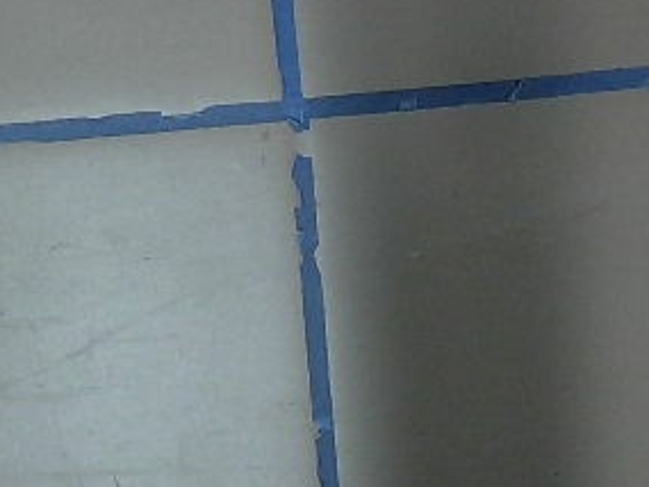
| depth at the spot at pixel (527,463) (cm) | 53.5 |
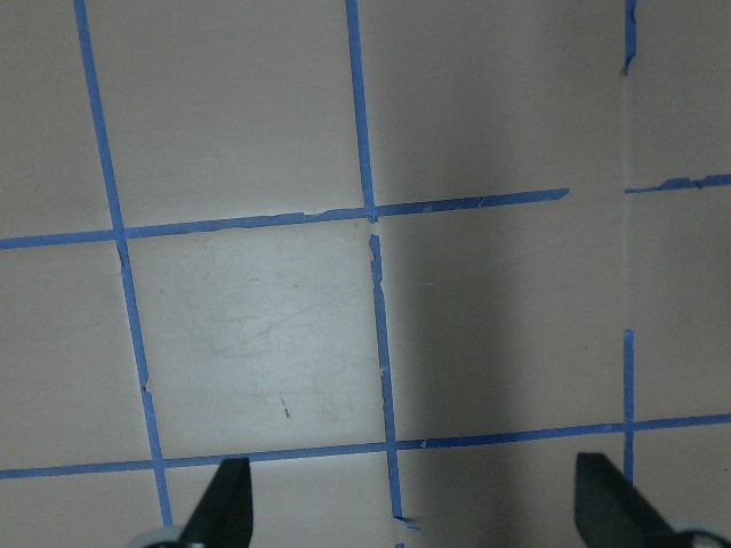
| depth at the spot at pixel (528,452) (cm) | 54.8 |
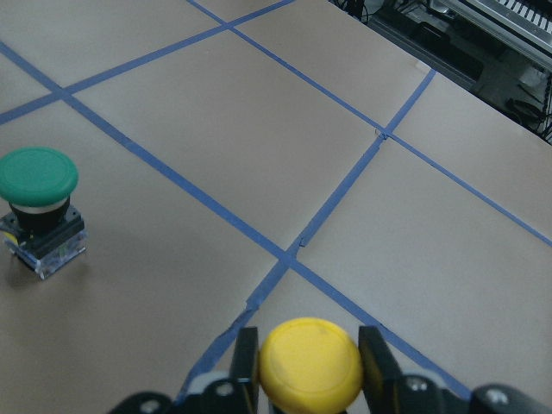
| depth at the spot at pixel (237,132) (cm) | 38.1 |
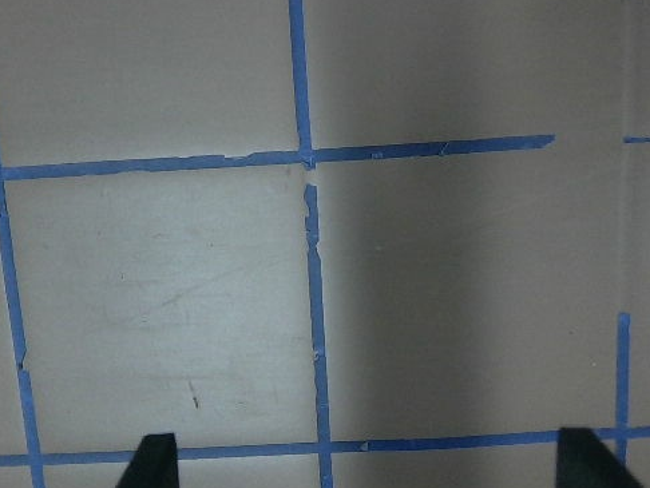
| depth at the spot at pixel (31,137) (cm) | 46.2 |
